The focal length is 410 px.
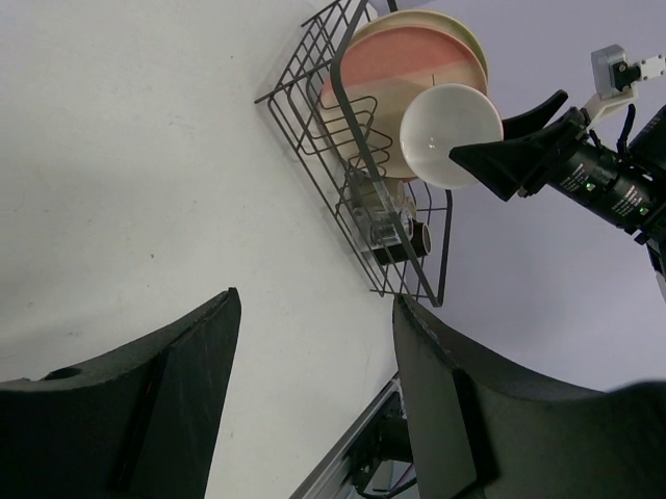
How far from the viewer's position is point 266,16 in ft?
1.509

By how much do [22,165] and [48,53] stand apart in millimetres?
75

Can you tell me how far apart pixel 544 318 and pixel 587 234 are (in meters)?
0.176

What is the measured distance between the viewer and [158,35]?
32.3cm

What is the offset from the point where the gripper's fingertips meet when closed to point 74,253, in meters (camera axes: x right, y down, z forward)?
(-0.156, -0.017, 0.105)

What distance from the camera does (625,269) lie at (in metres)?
0.708

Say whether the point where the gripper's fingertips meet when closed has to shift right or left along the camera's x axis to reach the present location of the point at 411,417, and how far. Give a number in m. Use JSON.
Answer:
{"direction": "right", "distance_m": 0.029}

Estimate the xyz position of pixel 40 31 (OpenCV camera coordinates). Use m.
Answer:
(-0.177, -0.134, 0.245)

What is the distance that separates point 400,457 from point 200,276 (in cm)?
45.5

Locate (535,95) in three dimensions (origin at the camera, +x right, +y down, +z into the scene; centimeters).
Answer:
(37.2, -28.6, 73.6)

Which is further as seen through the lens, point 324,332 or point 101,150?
point 324,332

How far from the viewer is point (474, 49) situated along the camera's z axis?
1.591ft

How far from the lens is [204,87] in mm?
365

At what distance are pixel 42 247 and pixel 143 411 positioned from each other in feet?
0.700

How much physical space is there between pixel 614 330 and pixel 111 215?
81.7 centimetres

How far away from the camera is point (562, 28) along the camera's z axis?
70.3cm

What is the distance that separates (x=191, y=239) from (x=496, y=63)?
68.8cm

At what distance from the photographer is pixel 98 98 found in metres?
0.275

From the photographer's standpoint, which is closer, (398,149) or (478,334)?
(398,149)

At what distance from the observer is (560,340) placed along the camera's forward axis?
0.772 metres

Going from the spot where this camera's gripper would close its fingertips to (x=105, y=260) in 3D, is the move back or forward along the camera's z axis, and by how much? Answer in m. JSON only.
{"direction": "forward", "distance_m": 0.123}

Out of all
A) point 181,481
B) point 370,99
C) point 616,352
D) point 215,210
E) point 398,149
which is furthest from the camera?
point 616,352

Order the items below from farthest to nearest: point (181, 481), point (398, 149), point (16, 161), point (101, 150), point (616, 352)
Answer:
point (616, 352)
point (398, 149)
point (101, 150)
point (16, 161)
point (181, 481)

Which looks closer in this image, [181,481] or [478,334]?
[181,481]

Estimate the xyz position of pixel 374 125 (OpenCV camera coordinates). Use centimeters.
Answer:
(5.5, -16.4, 52.7)

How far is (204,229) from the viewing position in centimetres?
35.4

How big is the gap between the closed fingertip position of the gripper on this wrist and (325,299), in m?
0.387
